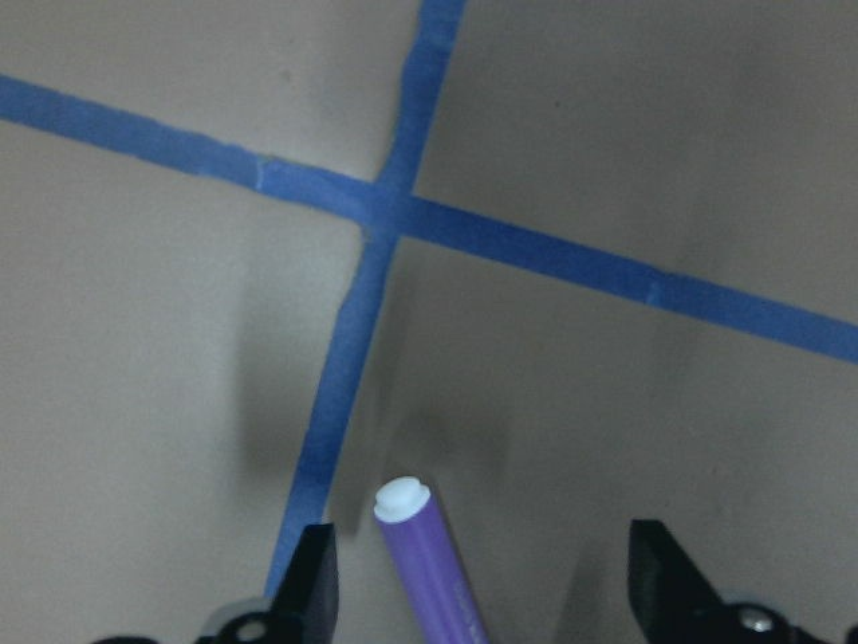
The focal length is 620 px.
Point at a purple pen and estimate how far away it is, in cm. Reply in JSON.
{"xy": [431, 569], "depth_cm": 16.4}
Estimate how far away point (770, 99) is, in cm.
15.4
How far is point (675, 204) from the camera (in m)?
0.158
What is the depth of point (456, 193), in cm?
15.5
